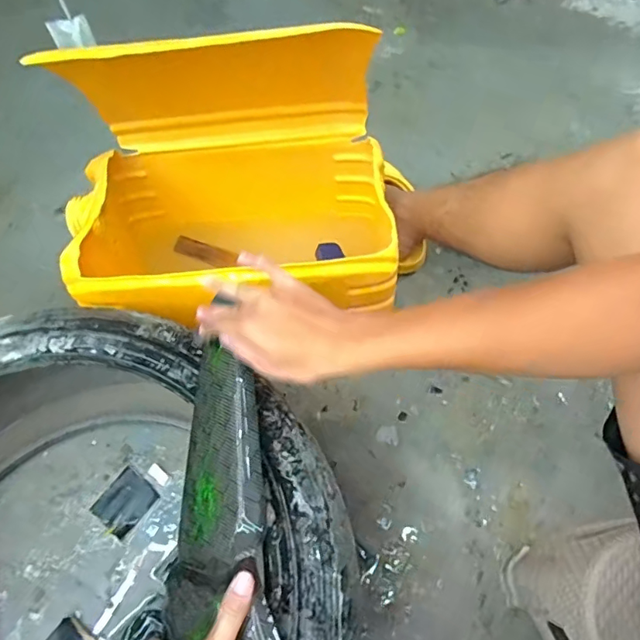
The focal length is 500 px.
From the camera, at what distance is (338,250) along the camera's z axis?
75.7 centimetres

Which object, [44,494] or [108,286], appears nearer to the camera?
[108,286]

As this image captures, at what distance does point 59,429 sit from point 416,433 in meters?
0.504

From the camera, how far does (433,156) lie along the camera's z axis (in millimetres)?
964

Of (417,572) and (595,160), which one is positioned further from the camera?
(417,572)

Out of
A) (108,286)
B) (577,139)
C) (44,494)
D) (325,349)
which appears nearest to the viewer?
(325,349)

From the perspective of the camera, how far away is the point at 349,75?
60.8 centimetres

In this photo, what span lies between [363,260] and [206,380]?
21.7 centimetres

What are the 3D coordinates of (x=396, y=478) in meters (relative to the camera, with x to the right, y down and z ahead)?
(0.102, 0.211, 0.673)

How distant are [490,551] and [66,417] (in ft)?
1.962

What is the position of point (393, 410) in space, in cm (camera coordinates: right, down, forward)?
(10.5, 12.9, 72.1)

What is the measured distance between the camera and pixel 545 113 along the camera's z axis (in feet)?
3.309

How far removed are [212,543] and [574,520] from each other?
450 millimetres

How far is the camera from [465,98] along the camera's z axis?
3.330ft

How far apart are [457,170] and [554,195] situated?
0.497 meters

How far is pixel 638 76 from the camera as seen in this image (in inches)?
40.80

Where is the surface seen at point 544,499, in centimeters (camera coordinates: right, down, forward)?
(28.5, 22.8, 64.0)

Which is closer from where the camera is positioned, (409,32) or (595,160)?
(595,160)

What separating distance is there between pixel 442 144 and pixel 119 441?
76.1 cm

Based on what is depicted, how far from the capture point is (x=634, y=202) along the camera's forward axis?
1.444 ft

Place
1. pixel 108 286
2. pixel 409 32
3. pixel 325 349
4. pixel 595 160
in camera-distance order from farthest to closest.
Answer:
pixel 409 32 → pixel 108 286 → pixel 595 160 → pixel 325 349

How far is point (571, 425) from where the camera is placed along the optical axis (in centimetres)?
67.8

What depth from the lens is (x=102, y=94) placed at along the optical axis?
0.600 meters
